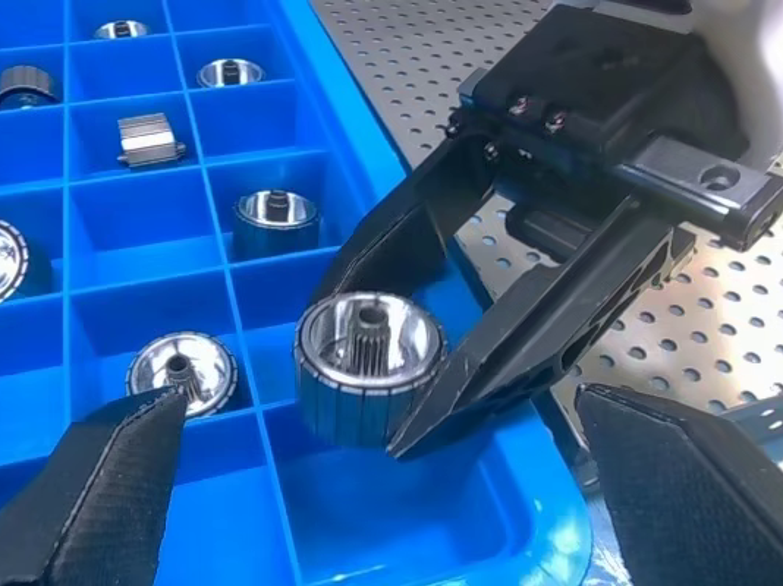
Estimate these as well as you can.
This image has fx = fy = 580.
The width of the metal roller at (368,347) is 1.3 inches.
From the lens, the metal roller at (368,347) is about 5.4 inches away.
